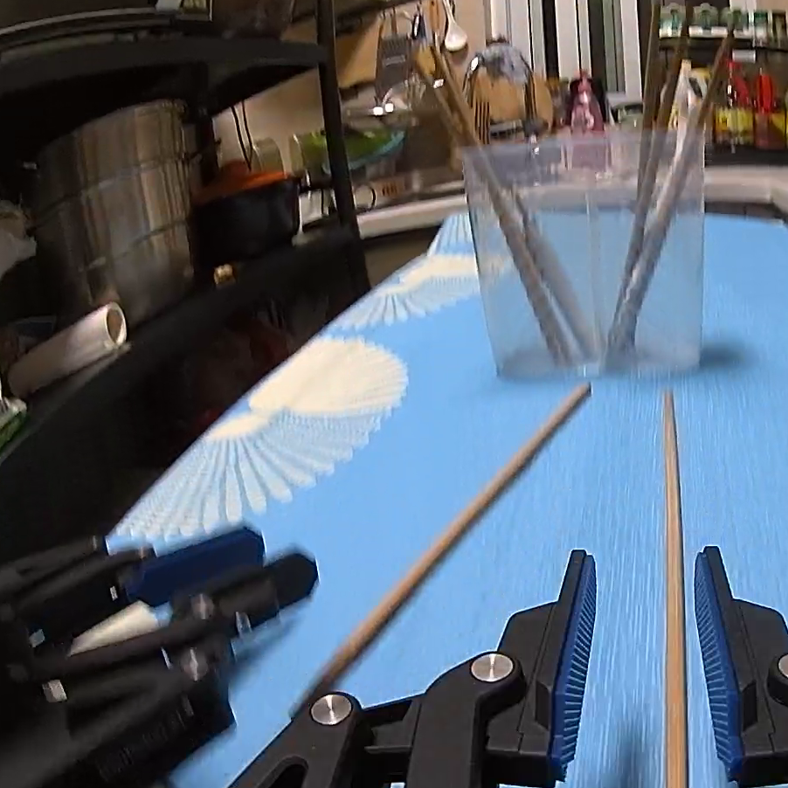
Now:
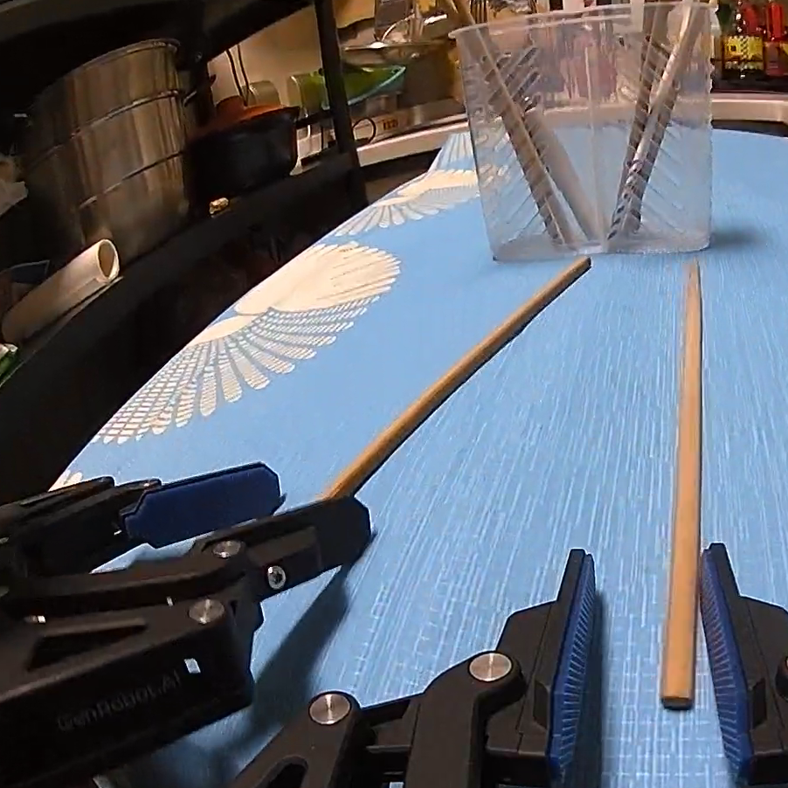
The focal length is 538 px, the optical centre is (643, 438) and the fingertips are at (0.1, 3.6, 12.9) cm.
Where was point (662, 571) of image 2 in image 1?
[658, 708]
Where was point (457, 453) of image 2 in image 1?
[474, 606]
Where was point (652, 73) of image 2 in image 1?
[646, 202]
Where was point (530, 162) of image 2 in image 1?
[533, 285]
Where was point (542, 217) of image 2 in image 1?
[544, 335]
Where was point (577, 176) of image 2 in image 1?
[577, 297]
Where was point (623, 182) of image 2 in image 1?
[619, 302]
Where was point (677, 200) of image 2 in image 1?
[669, 313]
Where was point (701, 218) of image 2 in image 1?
[692, 331]
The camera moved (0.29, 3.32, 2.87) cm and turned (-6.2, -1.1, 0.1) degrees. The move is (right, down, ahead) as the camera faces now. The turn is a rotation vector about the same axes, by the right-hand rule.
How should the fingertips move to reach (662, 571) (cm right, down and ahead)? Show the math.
Match in image 1: (658, 708)
Lens distortion: too large to triangulate
Depth by eye ≈ 13.1 cm
Right of the camera = (x − centre x) × depth / focal length = (662 − 643) × 13.1 / 538 = 0.5 cm
Down from the camera = (y − centre y) × depth / focal length = (571 − 438) × 13.1 / 538 = 3.2 cm
Offset = (right, down, depth) − fingertips = (0.5, 3.2, 13.1) − (0.1, 3.6, 12.9) = (0.4, -0.4, 0.2) cm
Is that point where the fingertips would close? yes
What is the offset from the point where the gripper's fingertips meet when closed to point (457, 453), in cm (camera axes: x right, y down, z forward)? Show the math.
Match in image 1: (474, 606)
Lens distortion: too large to triangulate
Depth by eye ≈ 16.8 cm
Right of the camera ≈ -6.1 cm
Down from the camera ≈ 0.5 cm
Offset = (right, down, depth) − fingertips = (-6.1, 0.5, 16.8) − (0.1, 3.6, 12.9) = (-6.2, -3.1, 3.9) cm
Is that point where the fingertips would close? no
